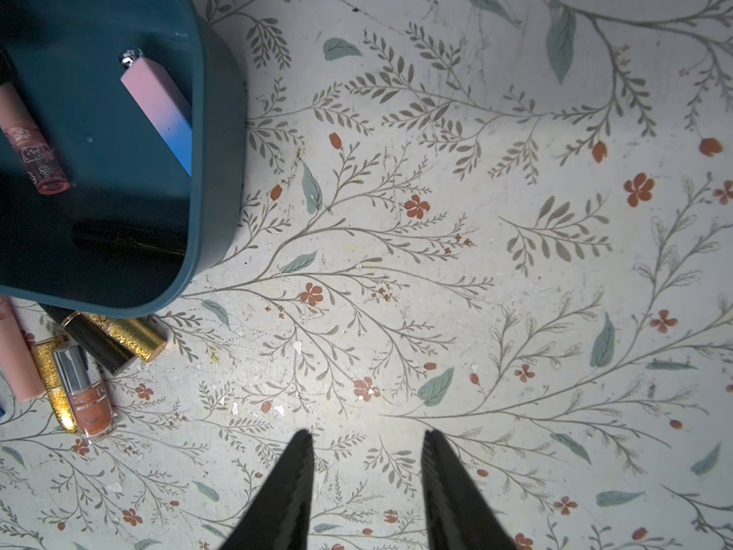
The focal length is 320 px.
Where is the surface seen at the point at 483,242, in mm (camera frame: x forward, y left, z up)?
(205, -74, 19)

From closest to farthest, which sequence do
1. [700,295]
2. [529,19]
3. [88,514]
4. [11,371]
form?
[529,19], [700,295], [11,371], [88,514]

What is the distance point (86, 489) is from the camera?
0.983 feet

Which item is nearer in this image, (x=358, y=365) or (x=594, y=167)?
(x=594, y=167)

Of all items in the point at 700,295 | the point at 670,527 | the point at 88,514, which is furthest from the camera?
the point at 88,514

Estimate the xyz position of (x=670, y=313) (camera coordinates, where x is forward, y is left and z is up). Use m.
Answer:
(0.200, -0.189, -0.022)

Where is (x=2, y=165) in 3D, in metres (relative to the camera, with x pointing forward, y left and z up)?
(0.231, 0.257, 0.072)

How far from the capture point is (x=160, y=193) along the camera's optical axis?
22.0 cm

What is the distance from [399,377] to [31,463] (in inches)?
13.53

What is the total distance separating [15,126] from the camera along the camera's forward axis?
0.20m

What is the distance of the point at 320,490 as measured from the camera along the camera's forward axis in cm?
26.6

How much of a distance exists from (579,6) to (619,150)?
0.251 ft

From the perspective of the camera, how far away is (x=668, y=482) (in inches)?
8.86

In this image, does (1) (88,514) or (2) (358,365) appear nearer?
(2) (358,365)

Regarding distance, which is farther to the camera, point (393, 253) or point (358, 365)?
point (358, 365)

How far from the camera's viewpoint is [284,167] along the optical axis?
0.21 metres

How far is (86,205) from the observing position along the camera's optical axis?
0.752 feet

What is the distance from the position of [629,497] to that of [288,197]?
307 millimetres

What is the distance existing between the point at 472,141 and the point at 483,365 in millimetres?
137

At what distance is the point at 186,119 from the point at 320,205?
0.291ft

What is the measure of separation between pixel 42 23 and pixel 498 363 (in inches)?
14.01

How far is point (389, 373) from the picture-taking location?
0.23m

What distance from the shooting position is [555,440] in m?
0.23
